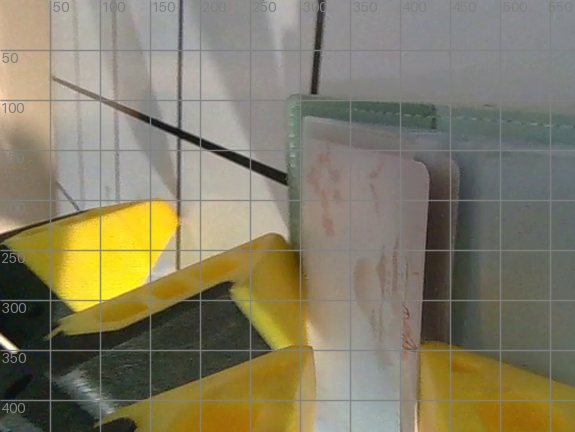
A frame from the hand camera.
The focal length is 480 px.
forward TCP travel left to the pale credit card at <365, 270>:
3 centimetres
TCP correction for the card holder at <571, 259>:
Right by 4 centimetres; up by 2 centimetres
